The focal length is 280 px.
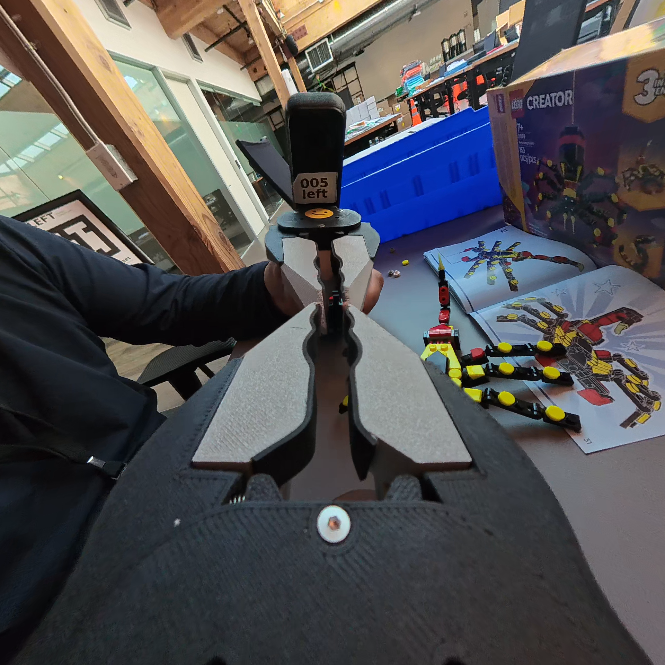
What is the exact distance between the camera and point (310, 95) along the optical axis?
20.1cm

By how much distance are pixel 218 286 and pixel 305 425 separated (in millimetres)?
345

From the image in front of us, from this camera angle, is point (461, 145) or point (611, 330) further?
point (461, 145)

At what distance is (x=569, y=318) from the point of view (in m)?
0.197

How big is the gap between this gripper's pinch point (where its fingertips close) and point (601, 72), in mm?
202

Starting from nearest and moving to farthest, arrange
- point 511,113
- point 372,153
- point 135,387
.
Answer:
point 511,113, point 135,387, point 372,153

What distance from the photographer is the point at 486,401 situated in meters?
0.163

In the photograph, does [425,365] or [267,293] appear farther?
[267,293]

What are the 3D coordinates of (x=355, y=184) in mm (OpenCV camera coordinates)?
(32, -206, 387)

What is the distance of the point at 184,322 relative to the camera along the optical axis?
1.304 feet

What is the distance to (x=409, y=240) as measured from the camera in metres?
0.418

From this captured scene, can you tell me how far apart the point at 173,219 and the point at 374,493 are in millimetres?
1128

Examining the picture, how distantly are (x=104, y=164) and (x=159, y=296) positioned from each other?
793 millimetres

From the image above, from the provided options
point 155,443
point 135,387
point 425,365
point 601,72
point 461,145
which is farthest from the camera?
point 135,387

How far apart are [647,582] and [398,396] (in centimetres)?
12.5

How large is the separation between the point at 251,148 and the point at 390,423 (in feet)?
3.994

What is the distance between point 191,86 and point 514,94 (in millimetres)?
5772

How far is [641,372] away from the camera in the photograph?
0.519 feet

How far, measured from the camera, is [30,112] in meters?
2.040

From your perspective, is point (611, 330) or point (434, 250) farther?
point (434, 250)

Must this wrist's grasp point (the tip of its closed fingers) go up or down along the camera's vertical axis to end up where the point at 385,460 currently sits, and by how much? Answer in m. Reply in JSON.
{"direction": "down", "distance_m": 0.045}

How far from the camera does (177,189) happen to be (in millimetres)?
971

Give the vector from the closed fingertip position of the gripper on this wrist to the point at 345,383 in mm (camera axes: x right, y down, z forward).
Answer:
(12, 59, 93)

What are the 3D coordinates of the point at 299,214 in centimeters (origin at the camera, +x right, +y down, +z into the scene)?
(-3.0, -10.6, 25.0)

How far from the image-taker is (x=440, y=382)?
8.7 cm

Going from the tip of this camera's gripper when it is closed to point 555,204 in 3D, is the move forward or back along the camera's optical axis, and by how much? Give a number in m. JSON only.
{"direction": "forward", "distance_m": 0.088}

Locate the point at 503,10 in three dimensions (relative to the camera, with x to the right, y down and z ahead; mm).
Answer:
(2816, -5309, 4596)
